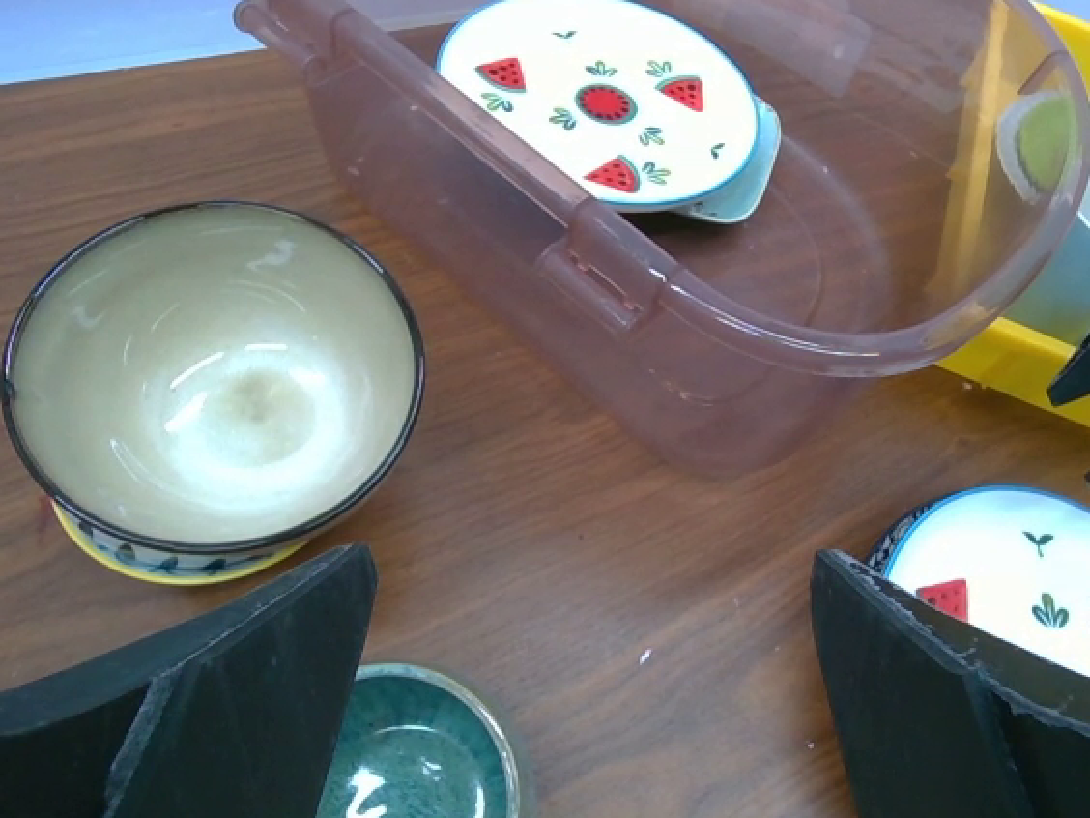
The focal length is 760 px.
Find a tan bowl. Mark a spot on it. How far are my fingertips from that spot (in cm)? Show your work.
Where the fingertips would meet: at (589, 568), depth ≈ 14.8 cm
Tan bowl: at (217, 364), depth ≈ 29.3 cm
Forward = object depth - fingertip depth = 29.3 - 14.8 = 14.5 cm
Right of the fingertips ≈ -15.4 cm
Down from the fingertips ≈ -5.5 cm
Total distance = √(forward² + right² + down²) = √(14.5² + (-15.4)² + (-5.5)²) = 21.9 cm
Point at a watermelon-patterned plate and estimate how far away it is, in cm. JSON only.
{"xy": [1025, 563], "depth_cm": 38.2}
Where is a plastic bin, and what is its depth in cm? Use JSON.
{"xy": [719, 339], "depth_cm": 27.0}
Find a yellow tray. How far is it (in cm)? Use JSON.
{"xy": [1011, 358], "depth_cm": 44.1}
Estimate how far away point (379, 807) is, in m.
0.295
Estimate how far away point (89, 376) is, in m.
0.258
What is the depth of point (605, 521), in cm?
39.0
